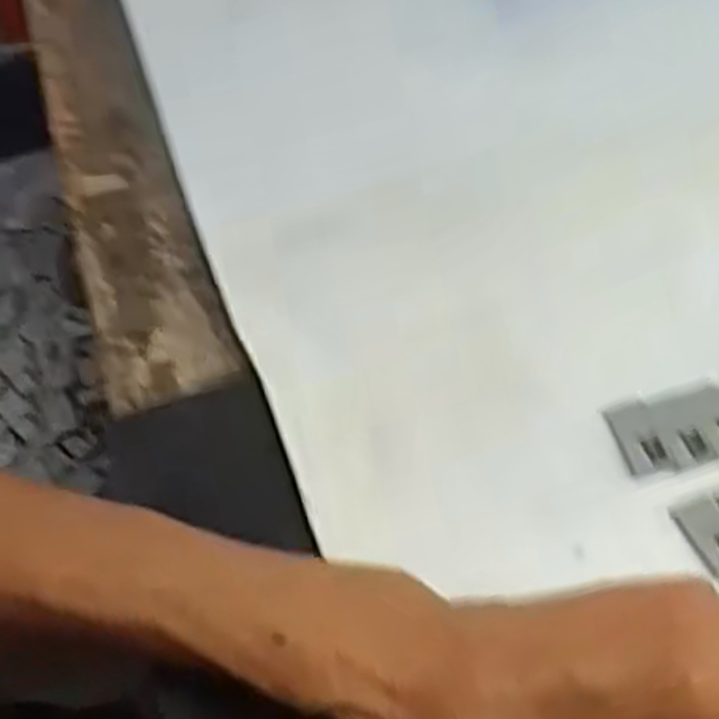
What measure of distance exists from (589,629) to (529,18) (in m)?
0.322

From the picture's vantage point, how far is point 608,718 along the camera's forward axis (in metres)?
0.236

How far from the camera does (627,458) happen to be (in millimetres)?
348

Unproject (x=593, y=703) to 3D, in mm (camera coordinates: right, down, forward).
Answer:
(54, 80, 239)

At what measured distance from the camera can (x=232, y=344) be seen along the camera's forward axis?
0.384 meters

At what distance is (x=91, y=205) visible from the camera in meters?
0.423

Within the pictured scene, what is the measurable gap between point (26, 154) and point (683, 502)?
470mm

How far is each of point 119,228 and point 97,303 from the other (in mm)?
32

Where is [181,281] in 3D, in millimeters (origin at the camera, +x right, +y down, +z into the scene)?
(-64, -27, 400)

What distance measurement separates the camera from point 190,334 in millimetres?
388

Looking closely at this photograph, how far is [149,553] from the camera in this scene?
285 millimetres

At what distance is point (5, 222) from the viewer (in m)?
0.640

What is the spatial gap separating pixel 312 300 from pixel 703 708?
0.700 feet

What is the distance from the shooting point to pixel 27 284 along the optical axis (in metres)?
0.604

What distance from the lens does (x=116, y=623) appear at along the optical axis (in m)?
0.270

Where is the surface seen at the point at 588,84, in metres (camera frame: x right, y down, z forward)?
(0.105, -0.124, 0.496)
